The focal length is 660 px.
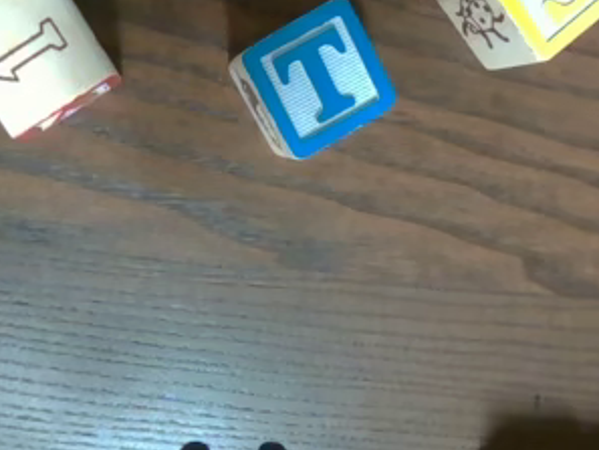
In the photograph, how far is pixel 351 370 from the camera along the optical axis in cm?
21.0

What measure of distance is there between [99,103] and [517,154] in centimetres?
12.6

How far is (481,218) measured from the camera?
0.210 metres

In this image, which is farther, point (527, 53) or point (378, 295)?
point (378, 295)

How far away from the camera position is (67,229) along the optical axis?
0.185m

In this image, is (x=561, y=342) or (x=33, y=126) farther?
(x=561, y=342)

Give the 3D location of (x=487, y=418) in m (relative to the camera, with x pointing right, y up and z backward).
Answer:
(0.061, -0.064, -0.222)

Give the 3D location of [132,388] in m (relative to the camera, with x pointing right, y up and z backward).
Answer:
(-0.052, -0.050, -0.196)

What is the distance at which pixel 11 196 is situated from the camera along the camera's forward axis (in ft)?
0.591

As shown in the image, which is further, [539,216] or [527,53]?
[539,216]

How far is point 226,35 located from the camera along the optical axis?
186 millimetres

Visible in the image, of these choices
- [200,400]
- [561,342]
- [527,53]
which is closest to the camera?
[527,53]

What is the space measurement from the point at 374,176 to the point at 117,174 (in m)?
0.076

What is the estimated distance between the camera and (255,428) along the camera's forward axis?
0.676ft

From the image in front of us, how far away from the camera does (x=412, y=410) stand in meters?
0.216

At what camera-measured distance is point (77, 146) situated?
7.16 inches

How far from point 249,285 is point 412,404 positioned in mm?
68

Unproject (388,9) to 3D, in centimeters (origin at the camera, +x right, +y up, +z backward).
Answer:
(2.5, 6.2, -19.4)

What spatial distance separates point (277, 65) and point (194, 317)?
80mm

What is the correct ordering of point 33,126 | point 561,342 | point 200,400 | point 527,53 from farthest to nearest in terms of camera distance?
point 561,342
point 200,400
point 527,53
point 33,126

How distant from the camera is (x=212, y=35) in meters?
0.185

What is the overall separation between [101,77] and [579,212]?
0.152m

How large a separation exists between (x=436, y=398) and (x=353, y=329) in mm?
37
